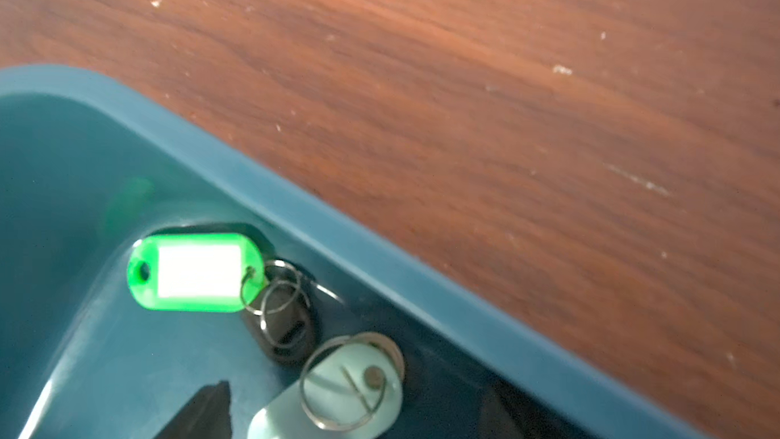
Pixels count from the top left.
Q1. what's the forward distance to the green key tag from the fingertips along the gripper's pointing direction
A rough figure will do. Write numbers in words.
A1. Three centimetres.

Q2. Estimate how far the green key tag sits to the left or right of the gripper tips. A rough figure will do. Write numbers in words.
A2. Five centimetres to the left.

